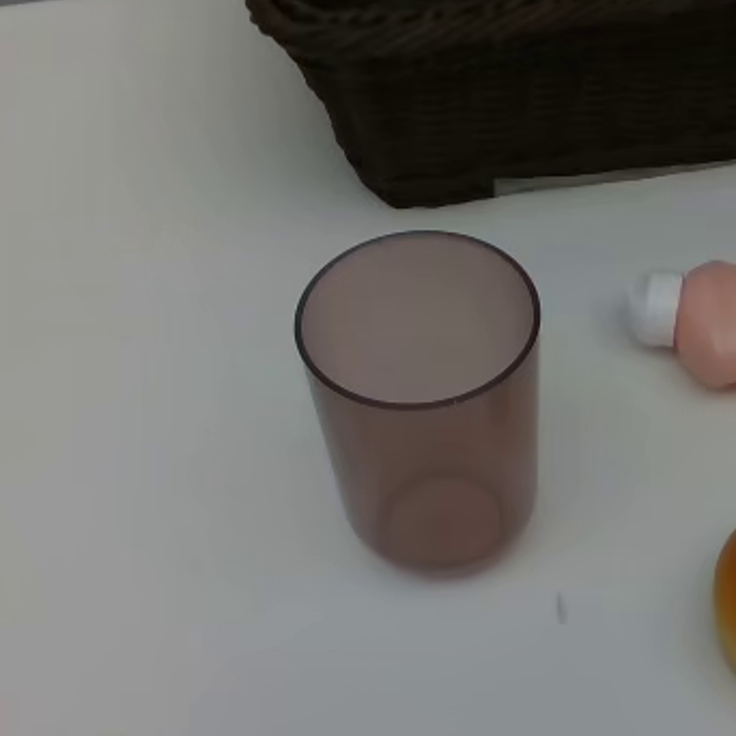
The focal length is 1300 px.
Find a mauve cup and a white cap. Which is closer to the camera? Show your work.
Mauve cup: pixel (416, 328), depth ≈ 39.1 cm
White cap: pixel (655, 295), depth ≈ 46.9 cm
Comparison: 39.1 < 46.9
Closer to the camera: mauve cup
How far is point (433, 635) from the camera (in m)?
0.42
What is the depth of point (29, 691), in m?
0.40
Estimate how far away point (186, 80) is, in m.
0.58
